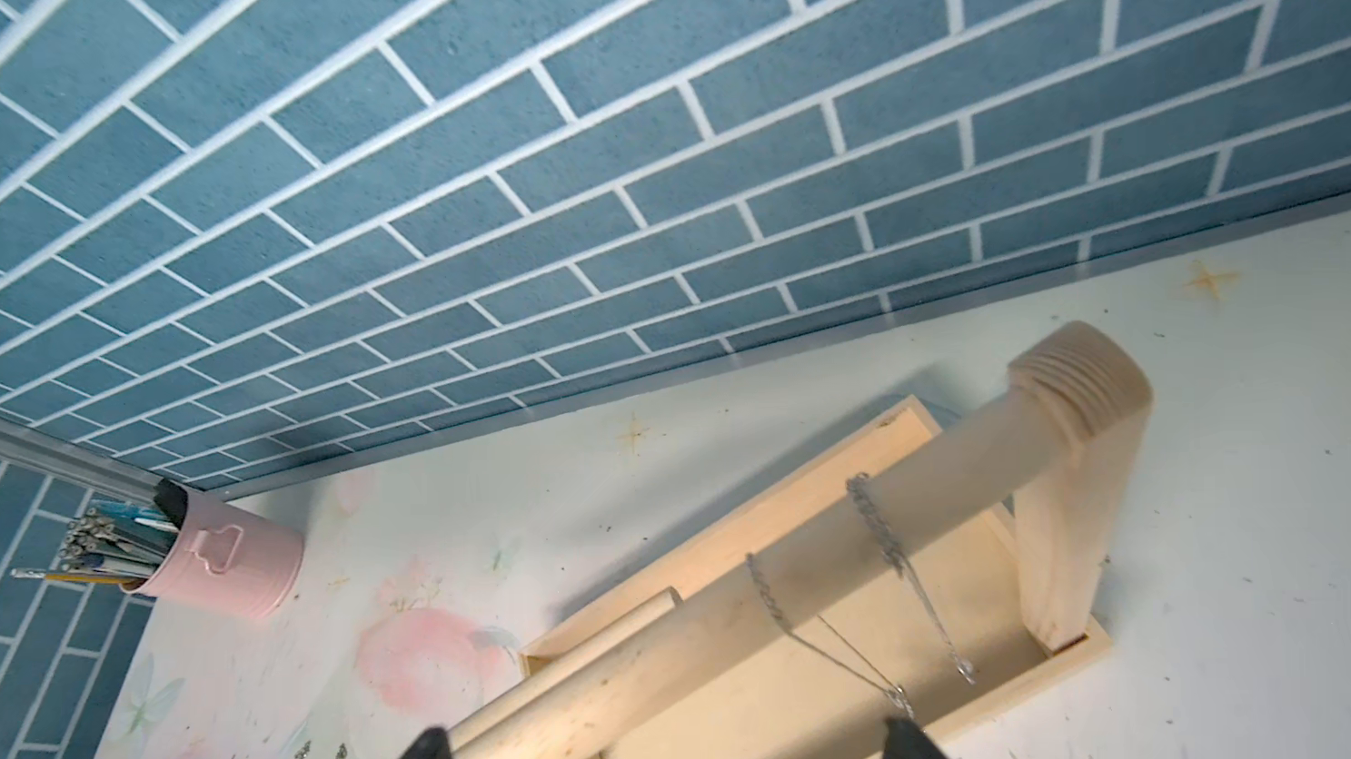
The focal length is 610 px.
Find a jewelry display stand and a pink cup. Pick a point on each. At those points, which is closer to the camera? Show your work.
Jewelry display stand: at (657, 672), depth ~ 15.2 cm
Pink cup: at (233, 563), depth ~ 57.6 cm
Comparison: 15.2 < 57.6
Answer: jewelry display stand
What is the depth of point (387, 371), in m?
0.565
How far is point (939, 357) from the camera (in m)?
0.412
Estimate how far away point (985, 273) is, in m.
0.428
